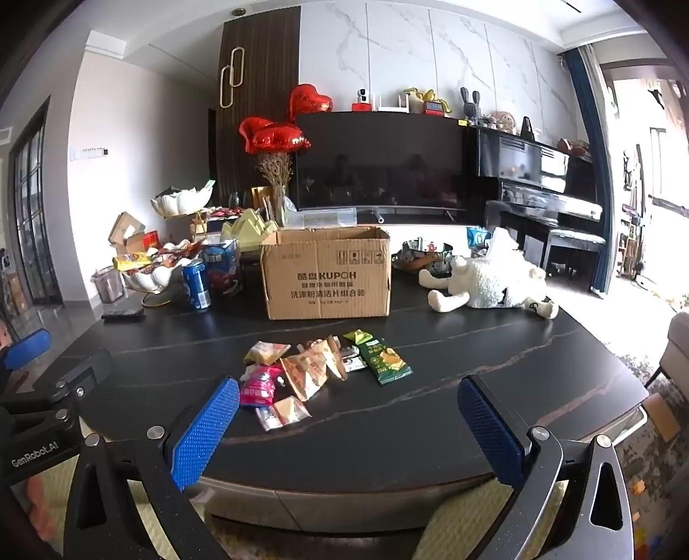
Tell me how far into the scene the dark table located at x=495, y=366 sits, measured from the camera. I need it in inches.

14.1 in.

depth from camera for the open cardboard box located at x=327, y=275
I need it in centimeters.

46.0 cm.

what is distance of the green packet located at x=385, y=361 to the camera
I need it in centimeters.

37.4 cm.

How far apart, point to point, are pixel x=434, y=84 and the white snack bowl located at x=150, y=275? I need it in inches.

84.3 in.

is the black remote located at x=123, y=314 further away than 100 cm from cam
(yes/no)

No.

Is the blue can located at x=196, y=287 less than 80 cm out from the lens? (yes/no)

Yes.

